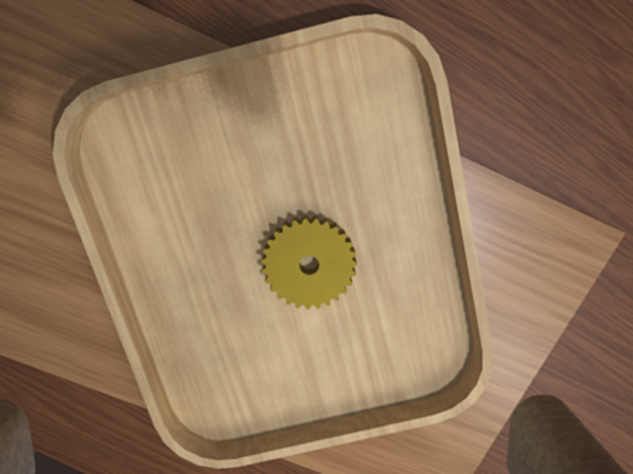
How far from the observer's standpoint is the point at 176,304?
31.5 centimetres

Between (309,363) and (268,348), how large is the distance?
2.9cm

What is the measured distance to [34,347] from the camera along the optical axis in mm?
325

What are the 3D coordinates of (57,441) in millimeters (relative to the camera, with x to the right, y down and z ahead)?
(-182, 144, 348)

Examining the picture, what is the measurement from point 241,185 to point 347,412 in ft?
0.559

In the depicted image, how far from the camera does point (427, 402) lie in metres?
0.332

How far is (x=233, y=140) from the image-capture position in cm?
28.9

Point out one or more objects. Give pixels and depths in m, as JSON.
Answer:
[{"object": "tray", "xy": [212, 205], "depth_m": 0.299}, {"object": "gear", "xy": [301, 246], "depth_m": 0.294}]

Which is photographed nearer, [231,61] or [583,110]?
[231,61]

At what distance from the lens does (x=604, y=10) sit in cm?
27.9

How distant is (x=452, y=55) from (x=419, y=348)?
0.600 feet

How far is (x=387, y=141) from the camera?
29.0cm

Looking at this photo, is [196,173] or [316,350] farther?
[316,350]

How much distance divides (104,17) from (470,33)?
205 millimetres

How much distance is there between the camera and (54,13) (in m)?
0.272

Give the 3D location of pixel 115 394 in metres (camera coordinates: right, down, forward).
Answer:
(-0.137, 0.107, 0.335)

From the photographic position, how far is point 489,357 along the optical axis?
30.8 centimetres

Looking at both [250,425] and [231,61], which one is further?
[250,425]
